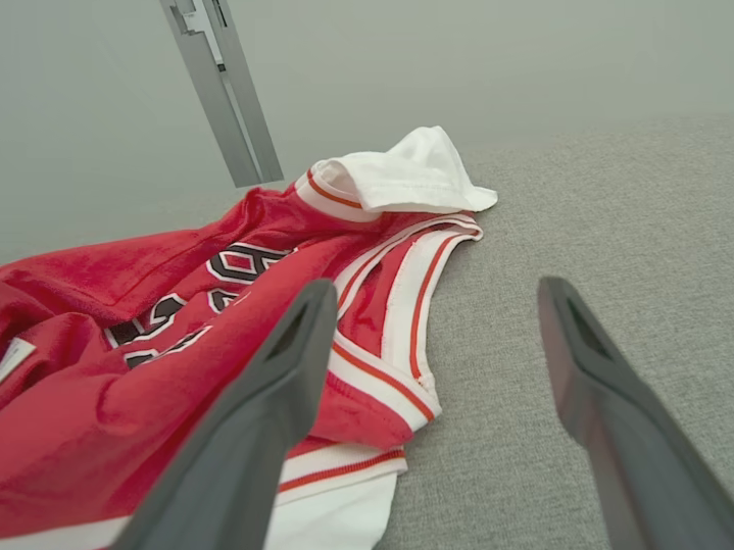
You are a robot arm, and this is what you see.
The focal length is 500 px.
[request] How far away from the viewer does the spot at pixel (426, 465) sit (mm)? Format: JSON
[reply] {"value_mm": 201}
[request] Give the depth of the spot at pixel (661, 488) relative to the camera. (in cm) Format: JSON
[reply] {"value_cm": 6.2}
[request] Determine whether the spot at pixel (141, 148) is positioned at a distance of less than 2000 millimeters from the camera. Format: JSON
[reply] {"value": true}
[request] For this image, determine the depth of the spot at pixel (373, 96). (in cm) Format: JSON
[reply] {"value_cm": 71.1}
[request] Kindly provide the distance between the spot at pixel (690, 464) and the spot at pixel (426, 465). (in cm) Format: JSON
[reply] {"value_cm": 14.8}
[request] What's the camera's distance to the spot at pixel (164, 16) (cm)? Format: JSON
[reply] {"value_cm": 65.8}
